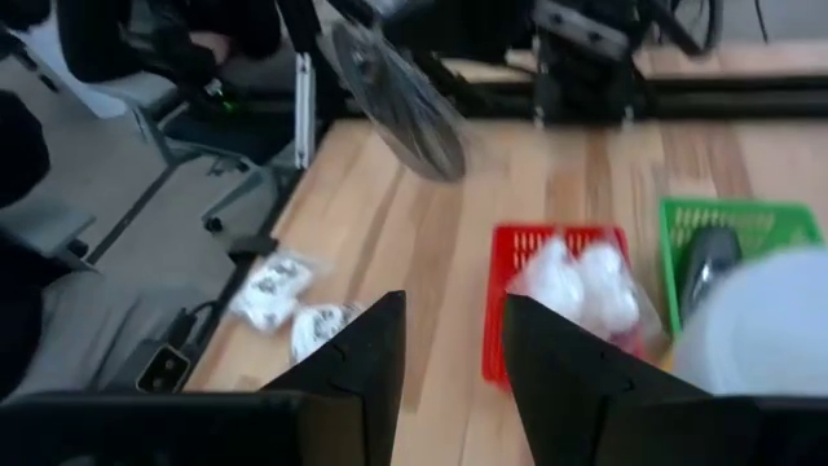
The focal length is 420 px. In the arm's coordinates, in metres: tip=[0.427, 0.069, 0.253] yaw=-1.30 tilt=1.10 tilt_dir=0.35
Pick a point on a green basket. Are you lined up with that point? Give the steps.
Green basket: at (774, 225)
Spot straight below the gripper: below the picture
Gap right in the picture ≈ 0.272 m
Gap up in the picture ≈ 0.190 m
Picture right, in the arm's axes = (cos(yaw), sin(yaw)) = (cos(-1.30), sin(-1.30)) = (0.267, -0.964)
Picture up, in the arm's axes = (-sin(yaw), cos(yaw)) = (0.964, 0.267)
Move = gap right × picture right + gap up × picture up = 0.272 × (0.267, -0.964) + 0.190 × (0.964, 0.267) = (0.256, -0.211) m
Target = tip + move = (0.427, 0.069) + (0.256, -0.211) = (0.683, -0.142) m
Length of the move = √(0.256² + (-0.211)²) = 0.332 m
Lined up (within 0.02 m)? 0.332 ≥ 0.02, so no
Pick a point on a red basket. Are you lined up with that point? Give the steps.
Red basket: at (519, 240)
Spot straight below the gripper: below the picture
Gap right in the picture ≈ 0.054 m
Gap up in the picture ≈ 0.202 m
Picture right, in the arm's axes = (cos(yaw), sin(yaw)) = (cos(-1.30), sin(-1.30)) = (0.267, -0.964)
Picture up, in the arm's axes = (-sin(yaw), cos(yaw)) = (0.964, 0.267)
Move = gap right × picture right + gap up × picture up = 0.054 × (0.267, -0.964) + 0.202 × (0.964, 0.267) = (0.209, 0.002) m
Target = tip + move = (0.427, 0.069) + (0.209, 0.002) = (0.636, 0.071) m
Length of the move = √(0.209² + 0.002²) = 0.209 m
Lined up (within 0.02 m)? 0.209 ≥ 0.02, so no
